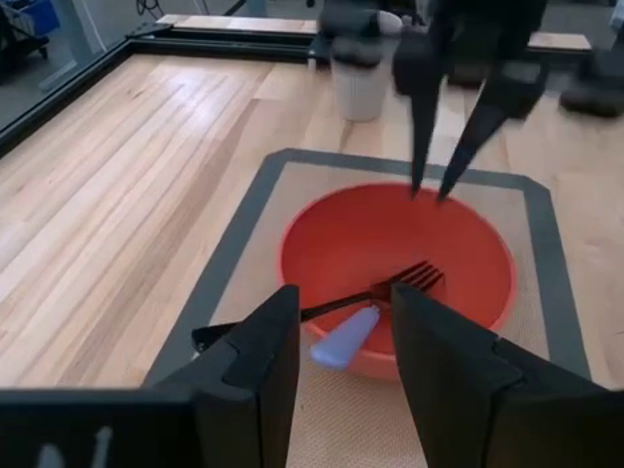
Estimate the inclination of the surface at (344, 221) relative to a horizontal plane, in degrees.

69

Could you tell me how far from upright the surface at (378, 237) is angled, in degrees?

24

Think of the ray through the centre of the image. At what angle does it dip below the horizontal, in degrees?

45

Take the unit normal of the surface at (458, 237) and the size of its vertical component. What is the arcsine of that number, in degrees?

13

